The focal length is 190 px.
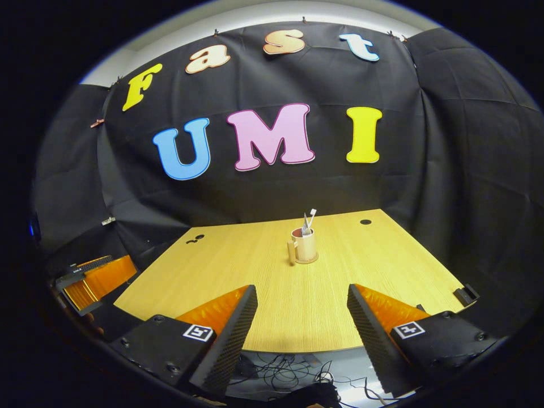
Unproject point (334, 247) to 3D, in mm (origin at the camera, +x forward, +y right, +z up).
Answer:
(630, 227, -186)

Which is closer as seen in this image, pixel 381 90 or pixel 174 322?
pixel 174 322

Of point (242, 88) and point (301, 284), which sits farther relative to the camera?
point (242, 88)

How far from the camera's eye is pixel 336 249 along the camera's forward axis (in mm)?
614

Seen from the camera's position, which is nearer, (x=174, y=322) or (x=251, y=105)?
(x=174, y=322)

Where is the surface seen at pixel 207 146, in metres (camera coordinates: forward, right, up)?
(0.790, -0.314, 0.306)

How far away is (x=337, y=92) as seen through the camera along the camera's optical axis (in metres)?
0.630

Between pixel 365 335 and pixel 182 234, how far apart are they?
1.154 meters

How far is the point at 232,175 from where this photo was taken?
2.831 feet

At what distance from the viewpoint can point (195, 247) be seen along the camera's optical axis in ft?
2.694

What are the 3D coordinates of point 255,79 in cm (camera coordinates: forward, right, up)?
(63.2, -10.2, 62.9)

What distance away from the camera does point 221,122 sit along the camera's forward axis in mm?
740

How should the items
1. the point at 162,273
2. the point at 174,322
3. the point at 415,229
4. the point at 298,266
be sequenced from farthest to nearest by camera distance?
1. the point at 415,229
2. the point at 162,273
3. the point at 298,266
4. the point at 174,322

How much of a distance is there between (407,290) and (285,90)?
0.934 m

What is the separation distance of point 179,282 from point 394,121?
48.03 inches

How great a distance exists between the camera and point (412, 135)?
0.653 metres

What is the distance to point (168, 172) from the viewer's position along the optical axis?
2.764ft

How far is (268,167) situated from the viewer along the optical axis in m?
0.828

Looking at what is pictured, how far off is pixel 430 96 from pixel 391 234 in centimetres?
86.3

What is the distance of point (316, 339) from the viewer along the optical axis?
0.277 metres

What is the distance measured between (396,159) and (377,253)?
0.555m

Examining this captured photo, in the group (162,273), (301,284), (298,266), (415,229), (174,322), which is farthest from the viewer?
(415,229)

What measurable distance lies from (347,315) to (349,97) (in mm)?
916
